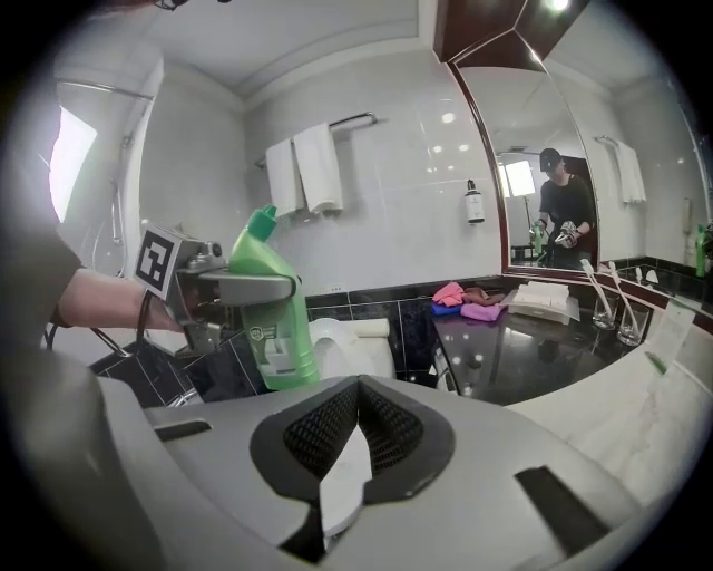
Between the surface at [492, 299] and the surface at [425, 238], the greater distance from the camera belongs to the surface at [425, 238].
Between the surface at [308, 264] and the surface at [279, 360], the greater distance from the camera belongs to the surface at [308, 264].
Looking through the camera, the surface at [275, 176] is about 64 centimeters away.
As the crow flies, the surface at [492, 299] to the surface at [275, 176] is 103 centimeters.
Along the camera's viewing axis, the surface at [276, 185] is 64 centimeters out.
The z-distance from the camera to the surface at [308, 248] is 78 centimeters.
